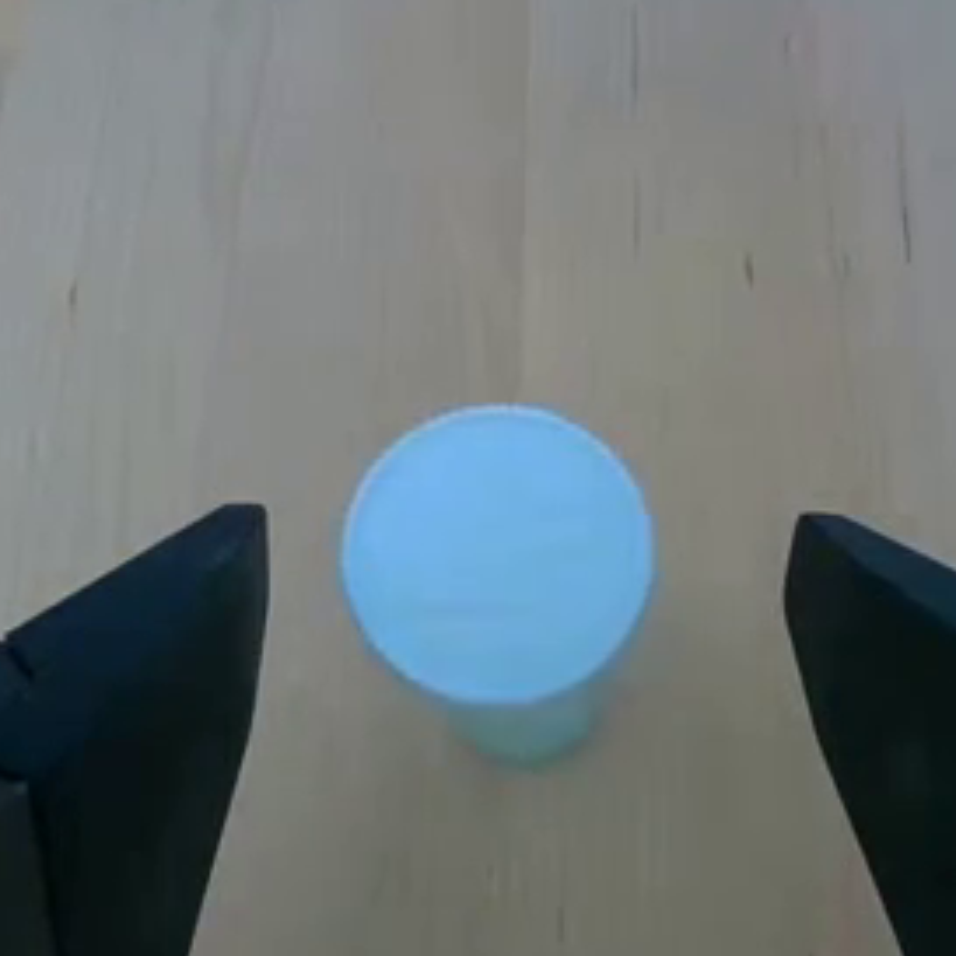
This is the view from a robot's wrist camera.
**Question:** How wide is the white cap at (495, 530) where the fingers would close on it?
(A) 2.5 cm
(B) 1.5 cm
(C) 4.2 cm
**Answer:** A

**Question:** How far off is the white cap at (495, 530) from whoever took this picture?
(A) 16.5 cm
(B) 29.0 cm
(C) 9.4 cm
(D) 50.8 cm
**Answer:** C

